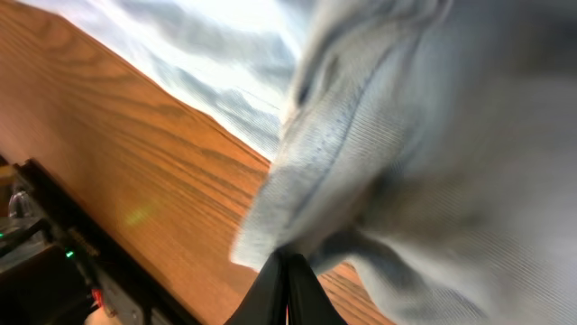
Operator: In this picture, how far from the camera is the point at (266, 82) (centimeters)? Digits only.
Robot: 12.7
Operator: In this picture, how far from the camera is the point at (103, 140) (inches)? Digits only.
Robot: 9.5
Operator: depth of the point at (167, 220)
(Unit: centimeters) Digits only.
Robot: 23.5
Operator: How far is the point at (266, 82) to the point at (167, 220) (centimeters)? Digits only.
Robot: 16.1
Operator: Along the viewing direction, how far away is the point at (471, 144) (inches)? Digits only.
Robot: 3.9
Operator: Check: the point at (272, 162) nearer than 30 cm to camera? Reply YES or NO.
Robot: YES
